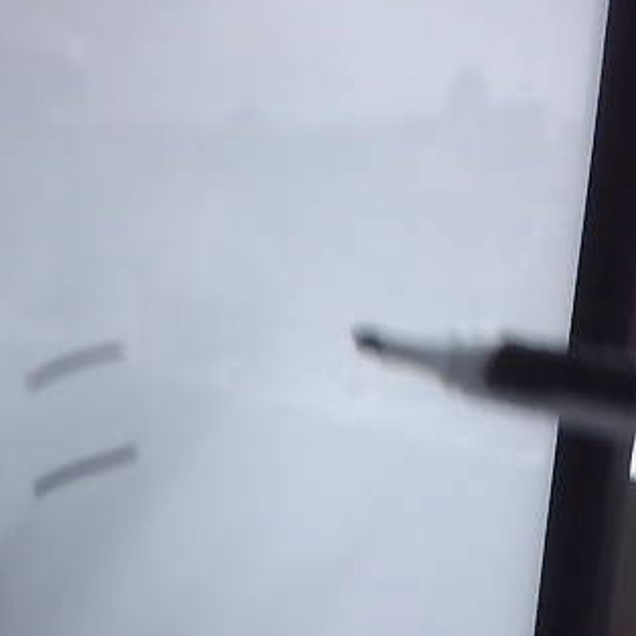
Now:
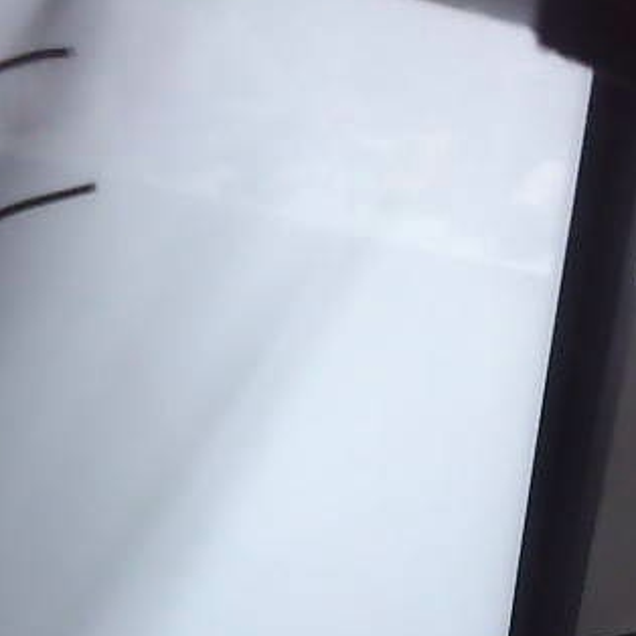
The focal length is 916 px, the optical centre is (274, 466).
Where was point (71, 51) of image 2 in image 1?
[121, 350]
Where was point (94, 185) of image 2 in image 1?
[134, 449]
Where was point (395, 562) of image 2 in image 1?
out of view
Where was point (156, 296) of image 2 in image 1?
[182, 535]
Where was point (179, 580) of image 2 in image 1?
out of view
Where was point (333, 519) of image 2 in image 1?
out of view
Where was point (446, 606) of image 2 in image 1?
out of view
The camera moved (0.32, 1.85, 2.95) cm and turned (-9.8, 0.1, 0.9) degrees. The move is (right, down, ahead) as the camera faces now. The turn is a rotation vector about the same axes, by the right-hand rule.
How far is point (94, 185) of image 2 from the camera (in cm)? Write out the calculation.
Same point in image 1: (134, 449)
Lens distortion: small
Without the rotation = (134, 449) rotated by (9.8, -0.1, -0.9) degrees = (128, 292)
Parallax in y = 292 − 185 = 107 px
Pixels from centre = 292 − 466 = -174 px
Depth = (focal length × move down − pixels from centre × move ahead) / parallax = (916 × 1.85 − (-174) × 2.95) / 107 = (1694.6 − (-513.3)) / 107 = 2207.9 / 107 = 20.6 cm
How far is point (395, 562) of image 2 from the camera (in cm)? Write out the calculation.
Same point in image 1: out of view, so can't triangulate
Depth by eye ≈ 36.1 cm
